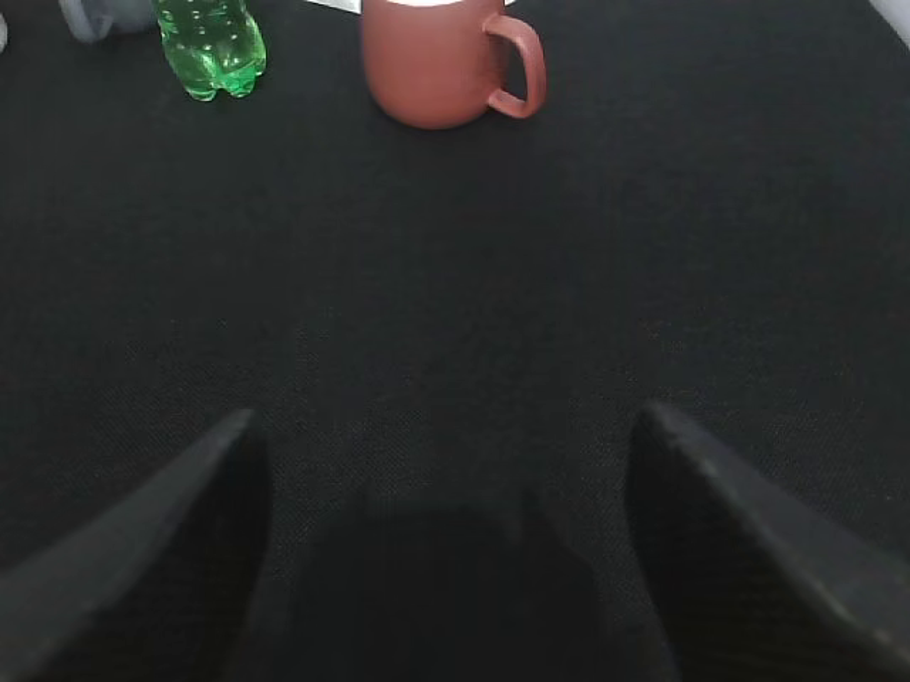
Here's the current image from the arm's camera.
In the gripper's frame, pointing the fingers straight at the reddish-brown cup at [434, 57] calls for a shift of 0.003 m left and 0.050 m up.
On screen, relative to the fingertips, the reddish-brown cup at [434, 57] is higher.
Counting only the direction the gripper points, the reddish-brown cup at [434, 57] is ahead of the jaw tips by 0.215 m.
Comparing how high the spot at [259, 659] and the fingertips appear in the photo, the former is lower.
